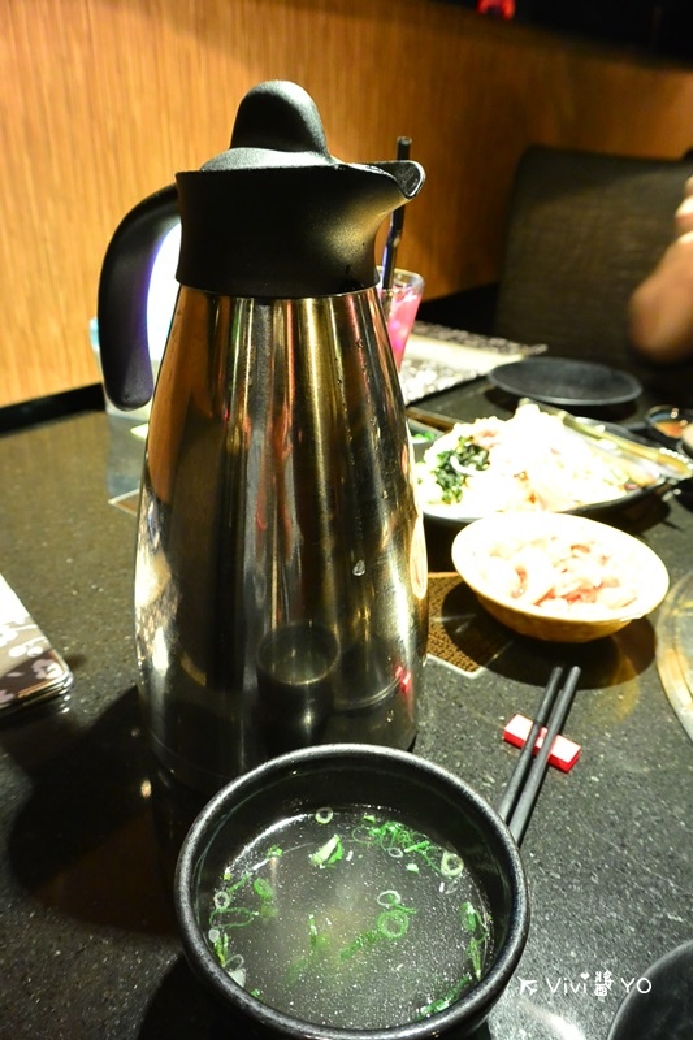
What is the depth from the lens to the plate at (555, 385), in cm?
86.8
